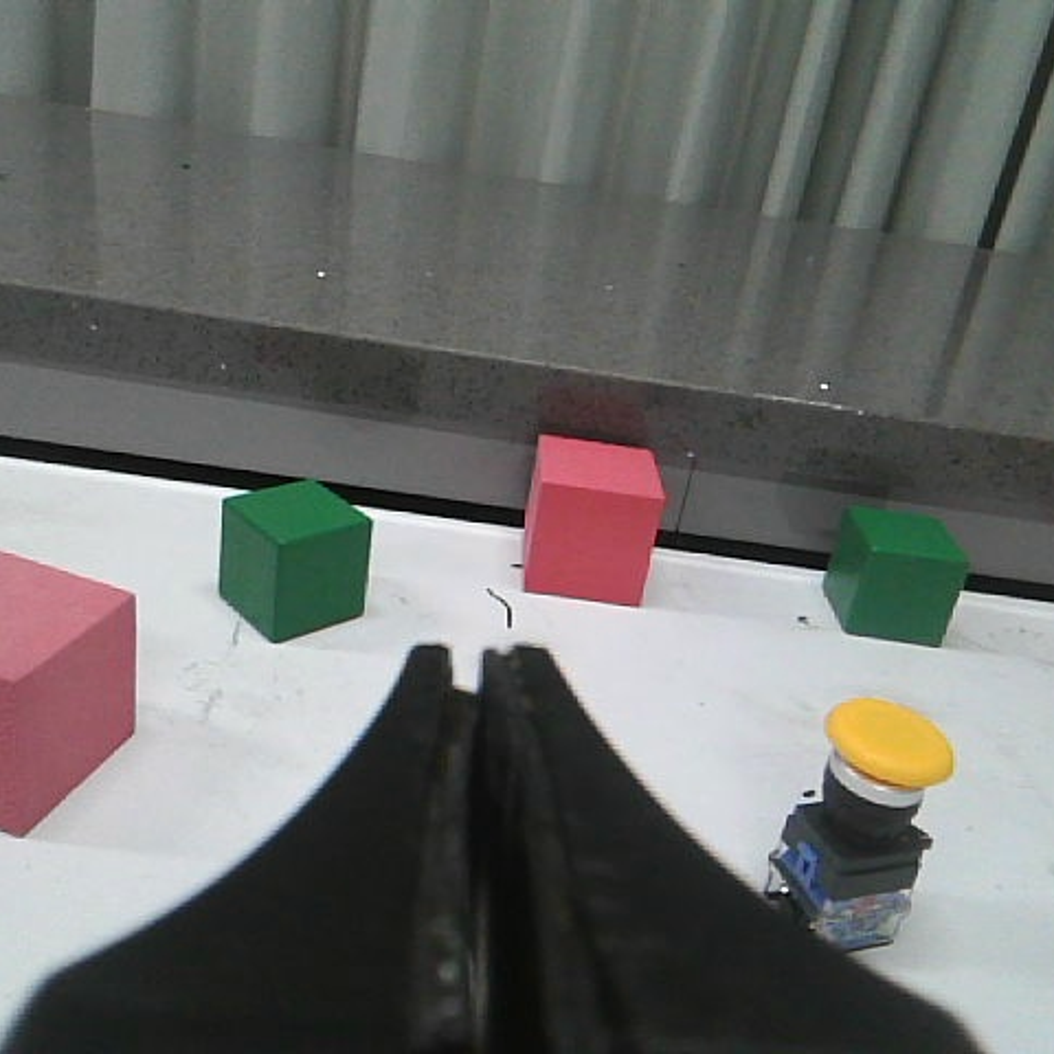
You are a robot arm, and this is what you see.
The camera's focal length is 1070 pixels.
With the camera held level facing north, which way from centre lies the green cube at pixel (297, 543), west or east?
West.
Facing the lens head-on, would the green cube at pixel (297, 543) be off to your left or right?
Right.
